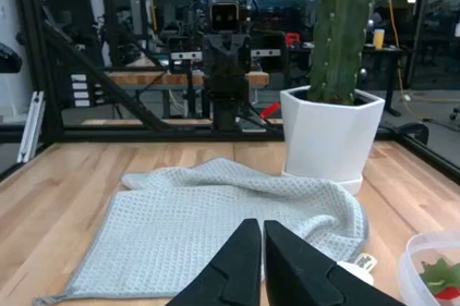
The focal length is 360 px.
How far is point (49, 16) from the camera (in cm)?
66.6
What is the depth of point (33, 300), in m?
0.318
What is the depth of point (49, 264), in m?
0.368
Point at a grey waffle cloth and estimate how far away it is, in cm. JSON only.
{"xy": [173, 219], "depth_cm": 44.4}
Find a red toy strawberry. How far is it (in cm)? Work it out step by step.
Location: (445, 280)
Edge pixels: (437, 261), (453, 297)
Size in pixels = √((453 − 437)² + (297 − 261)²) = 39 px
Actual size ≈ 3.3 cm
Distance = focal length × actual size / size in pixels = 360 × 3.3 / 39 = 30.5 cm
